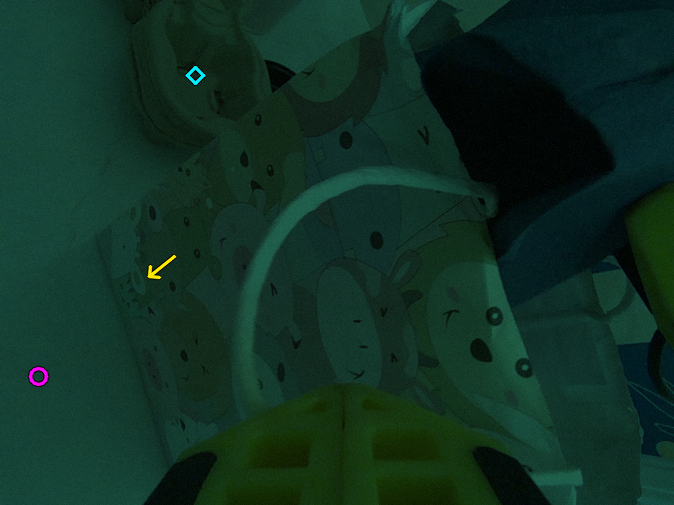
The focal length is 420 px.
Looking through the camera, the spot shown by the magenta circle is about 247 millimeters away.
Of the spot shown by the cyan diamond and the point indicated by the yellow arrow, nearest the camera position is the point indicated by the yellow arrow.
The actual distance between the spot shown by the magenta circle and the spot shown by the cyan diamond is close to 253 millimeters.
